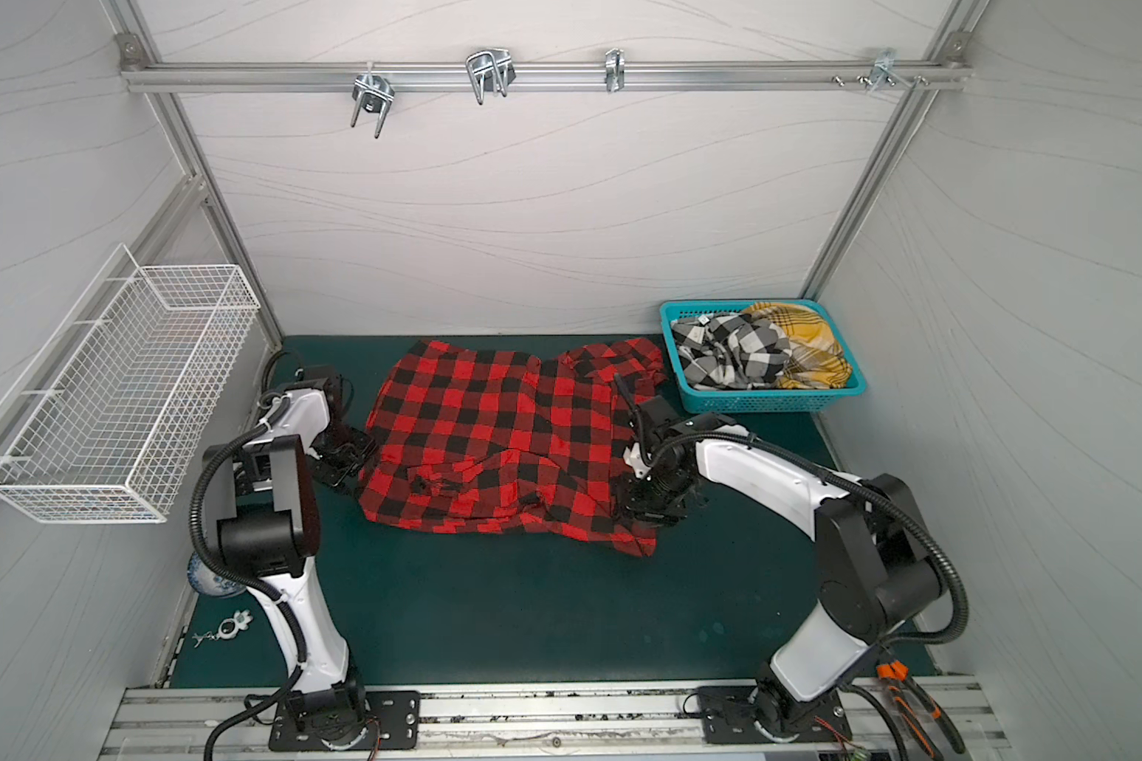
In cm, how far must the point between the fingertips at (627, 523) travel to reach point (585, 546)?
8.2
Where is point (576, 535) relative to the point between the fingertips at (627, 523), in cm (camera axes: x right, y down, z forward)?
-8.1, 3.0, 3.6
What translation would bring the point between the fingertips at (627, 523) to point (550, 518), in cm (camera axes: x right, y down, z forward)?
-12.6, -0.3, 2.4
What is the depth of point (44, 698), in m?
0.644
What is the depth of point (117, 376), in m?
0.732
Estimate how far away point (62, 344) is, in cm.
67.3
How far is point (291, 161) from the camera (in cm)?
95.7
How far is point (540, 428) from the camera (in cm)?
106.8
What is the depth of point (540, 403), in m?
1.133
